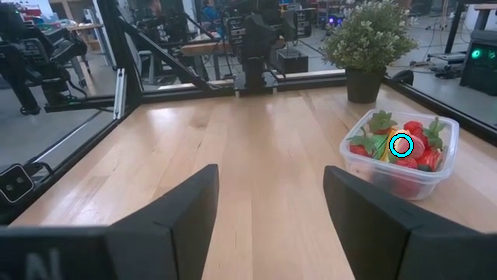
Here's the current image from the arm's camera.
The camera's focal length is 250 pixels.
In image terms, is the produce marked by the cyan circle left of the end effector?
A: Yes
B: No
B: No

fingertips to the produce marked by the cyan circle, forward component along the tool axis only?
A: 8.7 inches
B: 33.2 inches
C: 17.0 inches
A: 8.7 inches

